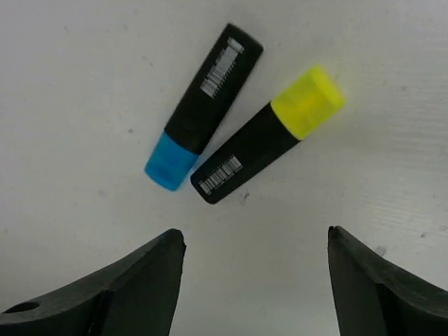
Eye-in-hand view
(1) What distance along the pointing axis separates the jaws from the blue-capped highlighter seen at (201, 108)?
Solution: It's 3.5 inches.
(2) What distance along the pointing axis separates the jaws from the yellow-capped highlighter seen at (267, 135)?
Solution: It's 2.8 inches.
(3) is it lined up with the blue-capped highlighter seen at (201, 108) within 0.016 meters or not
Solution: No
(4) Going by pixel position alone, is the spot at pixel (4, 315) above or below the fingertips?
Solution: The spot at pixel (4, 315) appears below the fingertips in the shot.
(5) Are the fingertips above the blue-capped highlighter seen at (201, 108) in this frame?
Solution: No.
